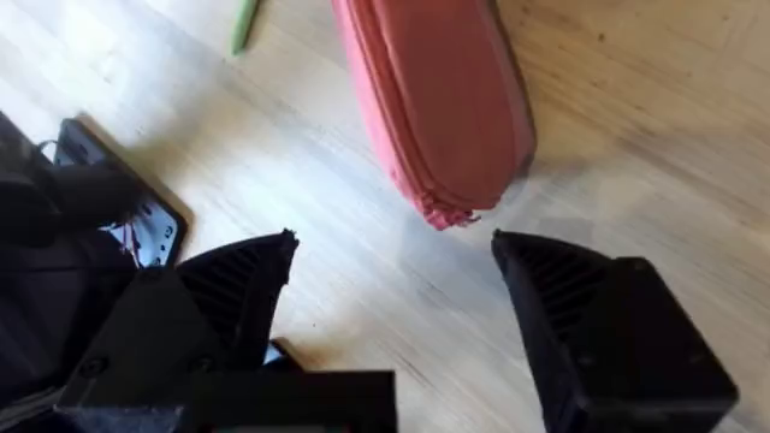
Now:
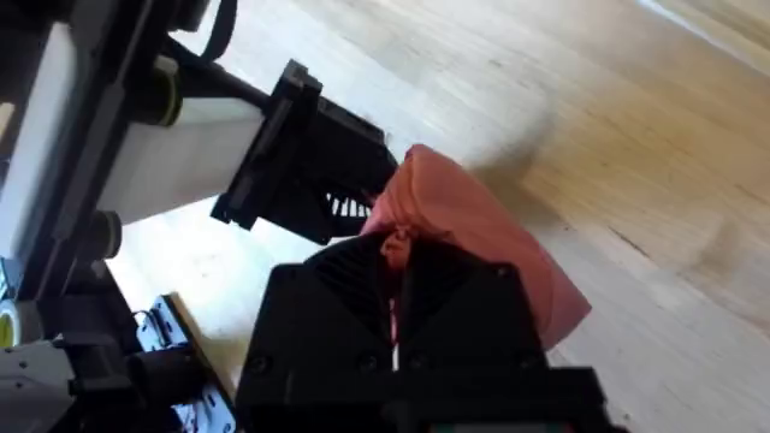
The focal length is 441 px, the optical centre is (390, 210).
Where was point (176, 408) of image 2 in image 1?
[108, 230]
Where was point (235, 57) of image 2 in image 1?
out of view
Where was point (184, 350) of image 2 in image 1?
[104, 165]
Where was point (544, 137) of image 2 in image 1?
out of view
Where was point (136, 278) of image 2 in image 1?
[37, 115]
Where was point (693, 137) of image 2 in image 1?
out of view
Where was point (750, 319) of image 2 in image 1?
out of view
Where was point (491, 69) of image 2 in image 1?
out of view
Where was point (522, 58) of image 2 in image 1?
out of view
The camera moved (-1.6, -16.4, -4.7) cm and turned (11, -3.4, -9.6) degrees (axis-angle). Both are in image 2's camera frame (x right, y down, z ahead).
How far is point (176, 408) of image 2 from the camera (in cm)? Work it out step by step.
In image 1: (108, 230)
Lens distortion: small
With the camera's turn undone = (108, 230) rotated by (-11, 3.4, 9.6) degrees = (133, 269)
Shift in y = 269 - 408 = -139 px
Pixels from centre = 269 - 210 = 59 px
Depth = (focal length * move down - pixels from centre * move ahead) / shift = (441 * (-16.4) - 59 * (-4.7)) / (-139) = (-7232.4 - (-277.3)) / (-139) = -6955.1 / (-139) = 50.0 cm
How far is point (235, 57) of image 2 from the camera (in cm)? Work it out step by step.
In image 1: out of view, so can't triangulate
Estimated depth ~ 53.8 cm
